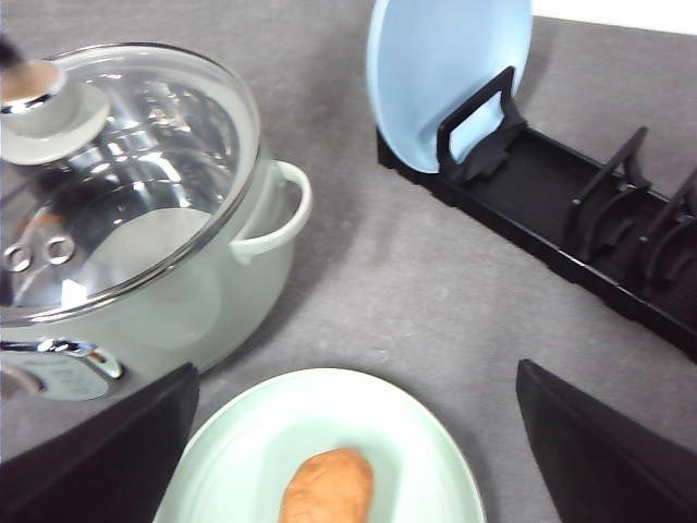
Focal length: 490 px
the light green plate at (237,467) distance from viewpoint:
33.5 cm
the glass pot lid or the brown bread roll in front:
The brown bread roll
